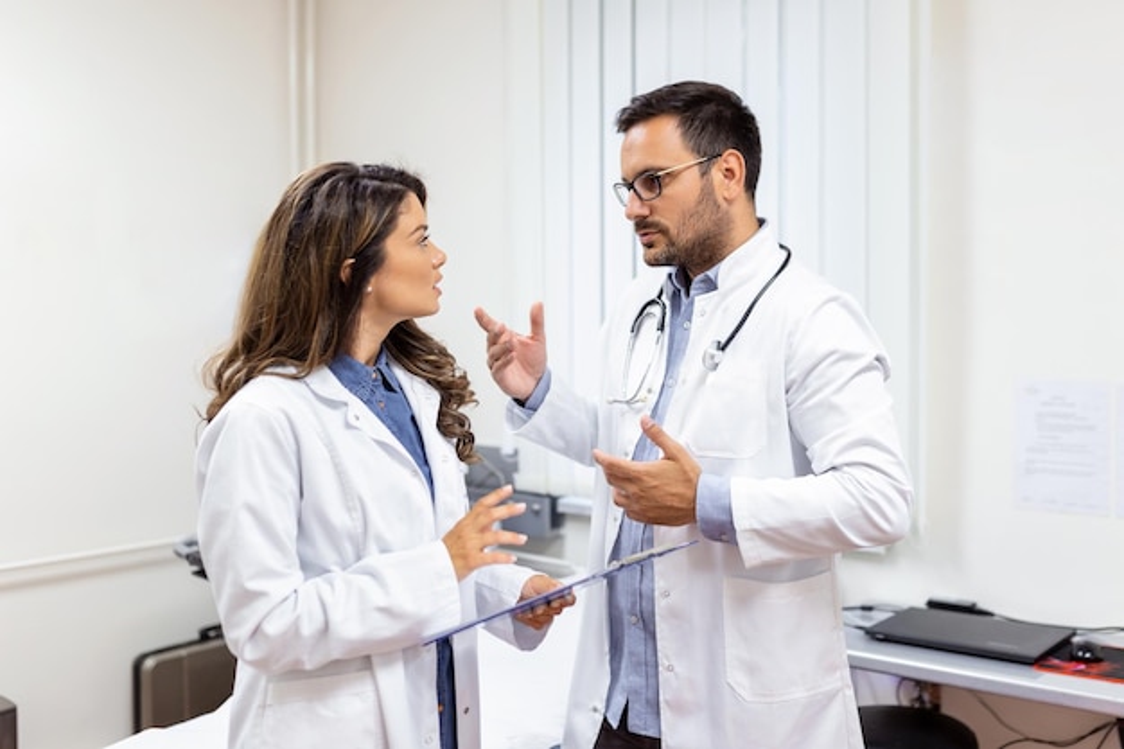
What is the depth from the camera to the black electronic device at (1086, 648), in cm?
190.3
